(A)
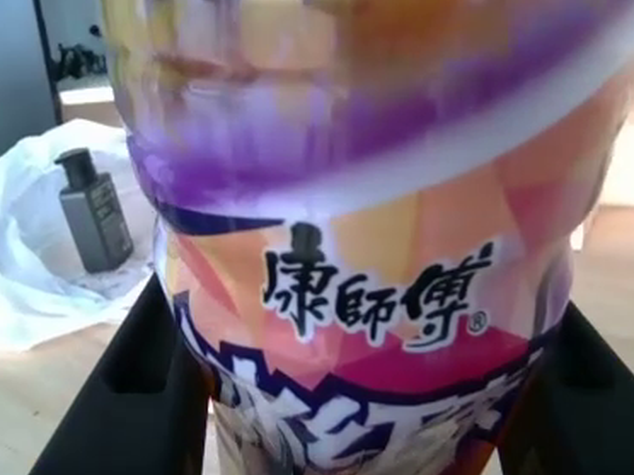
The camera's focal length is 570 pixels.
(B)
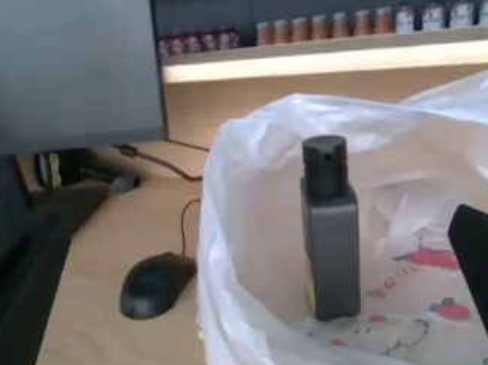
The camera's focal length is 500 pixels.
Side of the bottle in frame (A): left.
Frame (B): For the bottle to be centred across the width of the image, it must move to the left.
